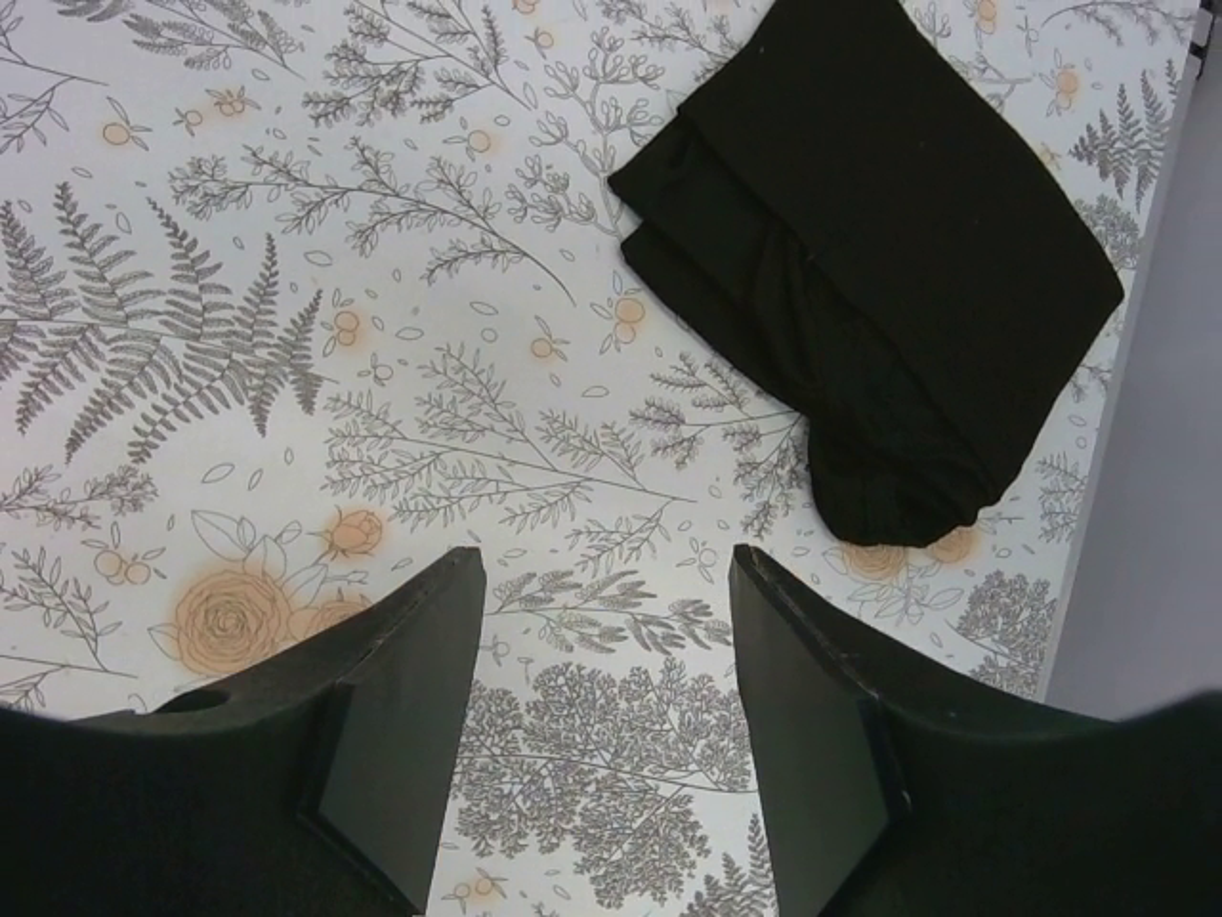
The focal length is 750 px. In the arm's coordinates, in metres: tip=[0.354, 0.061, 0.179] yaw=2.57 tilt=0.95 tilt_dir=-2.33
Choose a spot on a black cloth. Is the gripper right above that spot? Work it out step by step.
Black cloth: pixel (854, 230)
Going straight down, the gripper lands at: (510, 534)
Offset right in the image ≈ 0.149 m
Offset up in the image ≈ 0.134 m
Image right, in the arm's axes = (cos(yaw), sin(yaw)) = (cos(2.57), sin(2.57)) = (-0.841, 0.541)
Image up, in the arm's axes = (-sin(yaw), cos(yaw)) = (-0.541, -0.841)
Move = offset right · image right + offset up · image up = 0.149 · (-0.841, 0.541) + 0.134 · (-0.541, -0.841) = (-0.198, -0.032) m
Target = tip + move = (0.354, 0.061) + (-0.198, -0.032) = (0.156, 0.029) m
Length of the move = √((-0.198)² + (-0.032)²) = 0.201 m
Lined up (within 0.02 m)? 0.201 ≥ 0.02, so no
